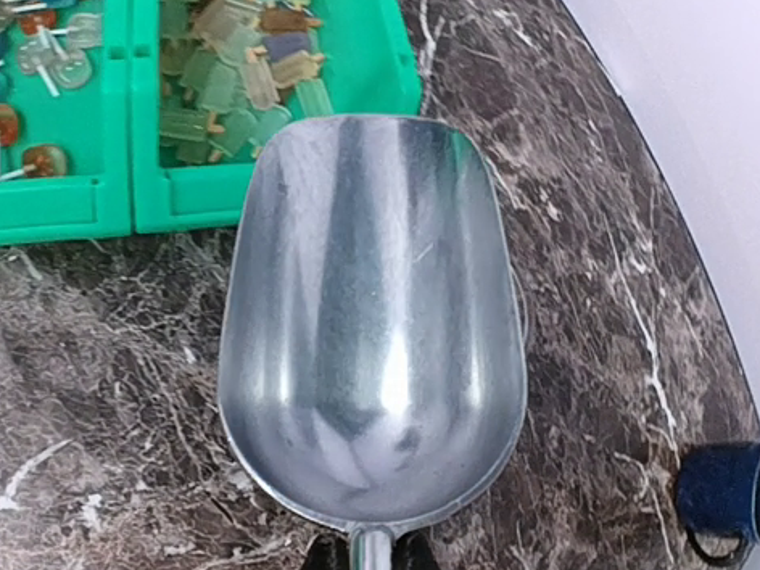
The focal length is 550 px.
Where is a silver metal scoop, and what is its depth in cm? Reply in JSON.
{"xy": [372, 375], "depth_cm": 9.6}
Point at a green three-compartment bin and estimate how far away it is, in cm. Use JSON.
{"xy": [126, 187], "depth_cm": 20.5}
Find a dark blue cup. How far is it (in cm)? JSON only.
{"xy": [733, 488], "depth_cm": 35.1}
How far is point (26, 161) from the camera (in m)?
0.225
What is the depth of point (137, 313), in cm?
26.1
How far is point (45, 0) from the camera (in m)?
0.235
